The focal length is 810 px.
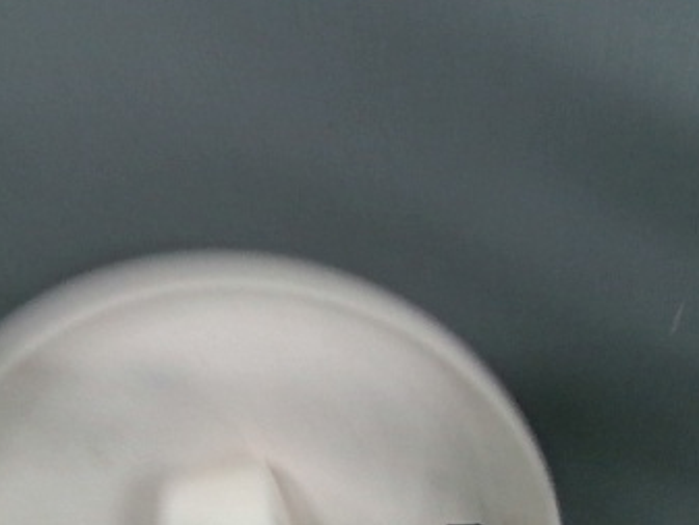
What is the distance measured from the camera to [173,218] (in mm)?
246

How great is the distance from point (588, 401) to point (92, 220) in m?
0.168

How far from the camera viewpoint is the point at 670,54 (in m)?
0.245

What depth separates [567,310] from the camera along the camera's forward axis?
0.851 ft

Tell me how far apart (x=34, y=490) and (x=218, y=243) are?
0.102 m

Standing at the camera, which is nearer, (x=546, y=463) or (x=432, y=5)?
(x=432, y=5)

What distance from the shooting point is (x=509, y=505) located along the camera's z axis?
258mm

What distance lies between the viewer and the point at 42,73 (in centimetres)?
23.3

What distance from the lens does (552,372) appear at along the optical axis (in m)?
0.263

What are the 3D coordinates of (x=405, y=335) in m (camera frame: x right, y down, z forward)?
(0.017, 0.022, 0.249)

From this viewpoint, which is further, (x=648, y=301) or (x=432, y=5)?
(x=648, y=301)

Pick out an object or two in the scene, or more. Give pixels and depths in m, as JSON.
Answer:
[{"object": "plate", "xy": [11, 395], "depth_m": 0.241}]

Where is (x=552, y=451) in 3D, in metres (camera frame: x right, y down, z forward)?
(0.066, 0.062, 0.269)

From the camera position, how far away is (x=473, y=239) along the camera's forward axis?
25.3 cm

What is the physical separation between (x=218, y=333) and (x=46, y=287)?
58 mm

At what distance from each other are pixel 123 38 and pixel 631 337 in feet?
0.596

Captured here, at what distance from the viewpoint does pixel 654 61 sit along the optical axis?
0.804 feet
